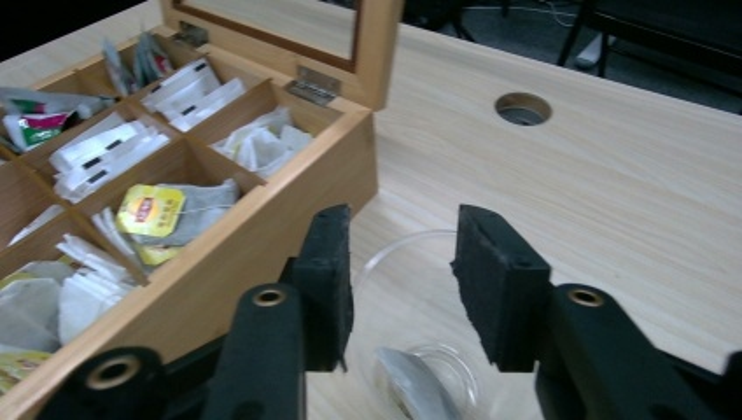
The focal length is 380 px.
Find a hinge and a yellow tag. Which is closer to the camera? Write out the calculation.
Hinge: at (315, 86), depth ≈ 24.9 cm
Yellow tag: at (151, 207), depth ≈ 20.5 cm
Depths: 20.5 < 24.9
Answer: yellow tag
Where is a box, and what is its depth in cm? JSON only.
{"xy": [174, 314], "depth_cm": 17.0}
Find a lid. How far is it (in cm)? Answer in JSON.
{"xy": [336, 53], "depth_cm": 24.0}
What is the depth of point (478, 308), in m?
0.083
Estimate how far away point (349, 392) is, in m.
0.200
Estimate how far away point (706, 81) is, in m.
1.348
